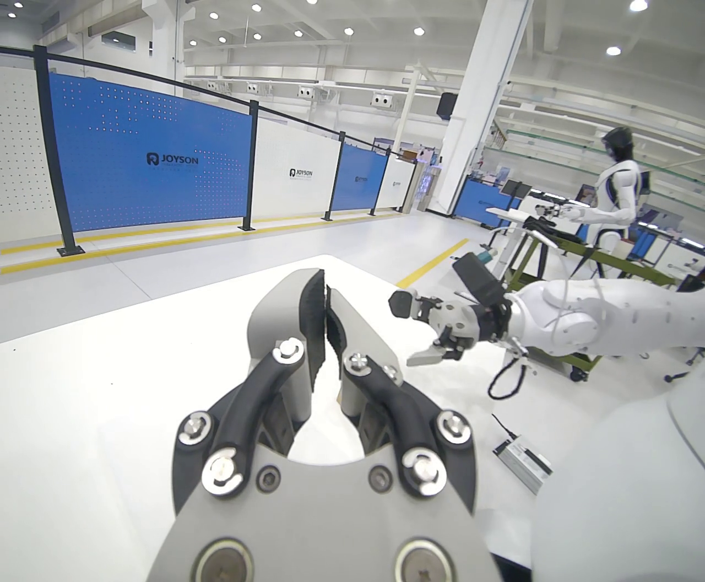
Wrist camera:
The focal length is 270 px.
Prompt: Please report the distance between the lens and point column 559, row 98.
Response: 13.9 feet

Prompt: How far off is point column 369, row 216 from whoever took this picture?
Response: 14.2 feet

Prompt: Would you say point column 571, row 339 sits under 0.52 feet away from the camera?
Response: nope

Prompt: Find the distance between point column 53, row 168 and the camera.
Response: 4.4 feet

